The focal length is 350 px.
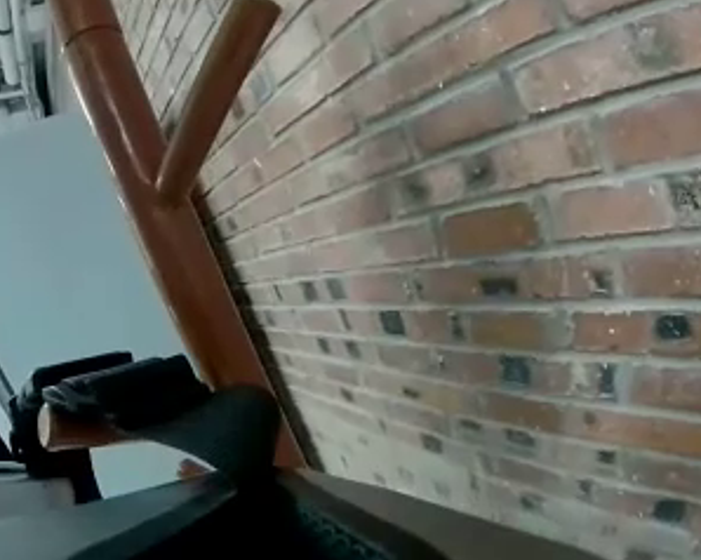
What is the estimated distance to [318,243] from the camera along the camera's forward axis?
1.881 feet

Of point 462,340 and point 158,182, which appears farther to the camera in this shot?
point 462,340

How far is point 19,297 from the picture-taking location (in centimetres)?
46.0

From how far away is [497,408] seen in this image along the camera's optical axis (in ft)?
1.490

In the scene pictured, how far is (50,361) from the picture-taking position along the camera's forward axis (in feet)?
1.604

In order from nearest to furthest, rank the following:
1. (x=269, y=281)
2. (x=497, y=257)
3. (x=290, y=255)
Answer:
(x=497, y=257)
(x=290, y=255)
(x=269, y=281)

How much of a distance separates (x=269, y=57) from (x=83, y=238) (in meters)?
0.463

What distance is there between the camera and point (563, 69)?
0.261 meters

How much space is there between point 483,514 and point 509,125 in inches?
23.77

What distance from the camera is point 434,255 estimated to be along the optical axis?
17.12 inches

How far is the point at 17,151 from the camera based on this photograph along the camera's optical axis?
0.463m

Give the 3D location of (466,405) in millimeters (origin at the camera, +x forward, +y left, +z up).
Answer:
(493, -171, -177)

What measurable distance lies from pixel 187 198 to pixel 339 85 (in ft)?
1.106

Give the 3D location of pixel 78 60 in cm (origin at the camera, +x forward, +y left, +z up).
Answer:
(12.0, 11.9, 10.6)

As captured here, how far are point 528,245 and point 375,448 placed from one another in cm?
55.2

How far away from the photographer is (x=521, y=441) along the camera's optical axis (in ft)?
1.460

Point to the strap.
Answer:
(142, 398)
